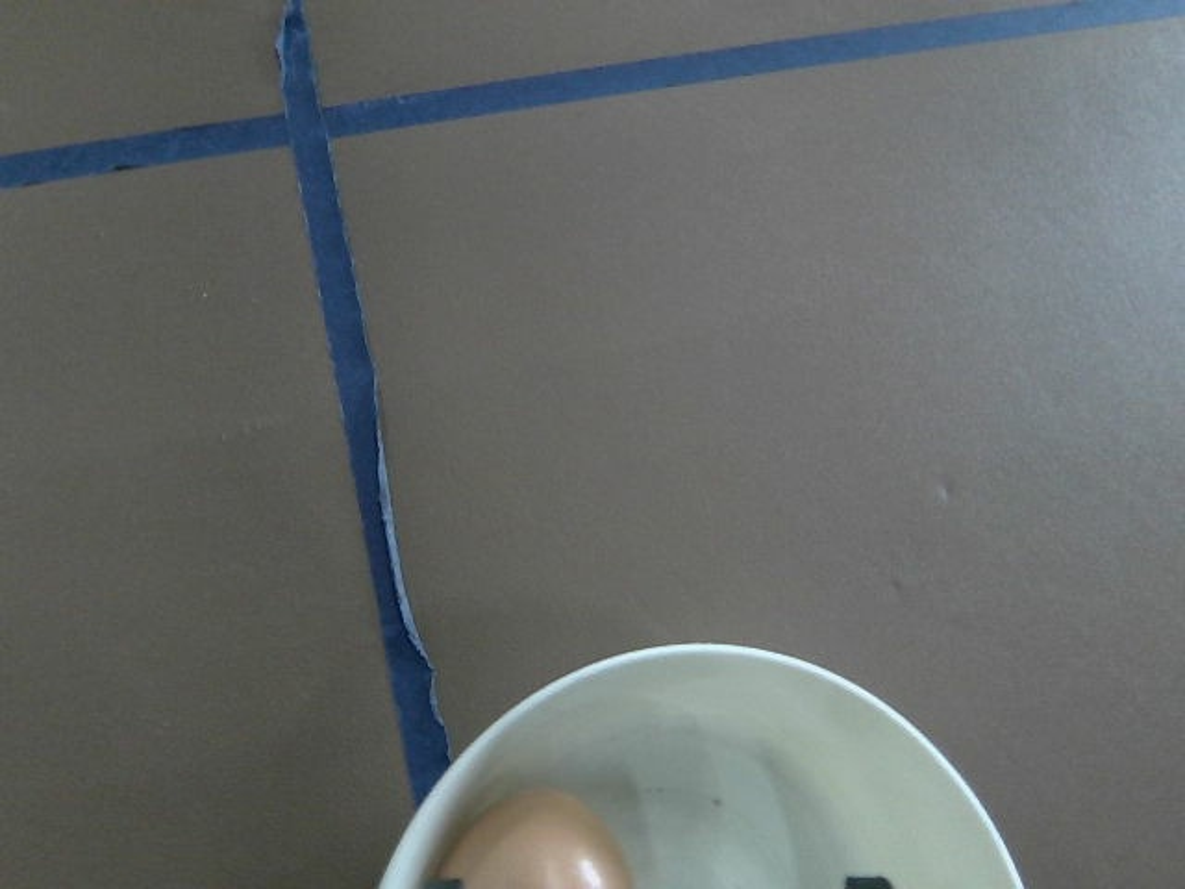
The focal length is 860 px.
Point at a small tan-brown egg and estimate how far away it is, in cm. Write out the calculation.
Position in the image: (534, 843)
Opposite edges: (460, 838), (611, 838)
Size in pixels = 611 - 460 = 151 px
True size ≈ 3.1 cm
Depth = focal length × true size / size in pixels = 860 × 3.1 / 151 = 17.7 cm
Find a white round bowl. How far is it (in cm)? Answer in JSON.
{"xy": [704, 691], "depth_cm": 18.3}
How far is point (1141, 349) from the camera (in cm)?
24.3
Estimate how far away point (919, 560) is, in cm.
22.0
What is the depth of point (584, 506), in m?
0.21
